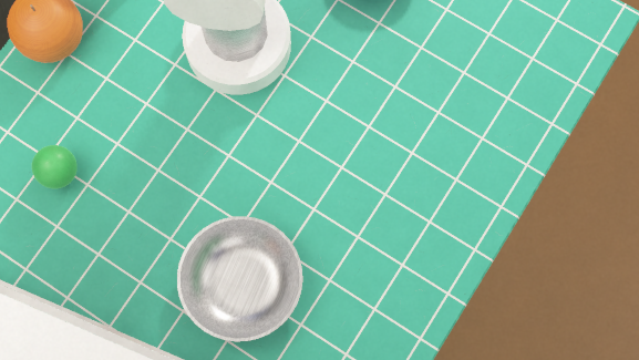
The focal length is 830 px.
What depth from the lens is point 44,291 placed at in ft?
2.590

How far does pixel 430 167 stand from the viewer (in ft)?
2.711

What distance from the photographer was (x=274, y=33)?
824 millimetres

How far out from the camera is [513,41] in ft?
2.829

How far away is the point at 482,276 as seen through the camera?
0.799m

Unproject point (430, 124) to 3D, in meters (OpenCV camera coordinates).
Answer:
(0.111, -0.055, 0.838)

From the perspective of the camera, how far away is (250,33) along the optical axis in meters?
0.769

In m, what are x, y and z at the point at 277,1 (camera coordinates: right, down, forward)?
(-0.042, -0.179, 0.837)

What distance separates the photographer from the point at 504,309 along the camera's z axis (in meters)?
1.527

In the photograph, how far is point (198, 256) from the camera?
786 mm

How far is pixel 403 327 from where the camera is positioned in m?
0.785

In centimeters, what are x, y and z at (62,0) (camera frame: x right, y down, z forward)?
(-25.2, -17.6, 80.8)
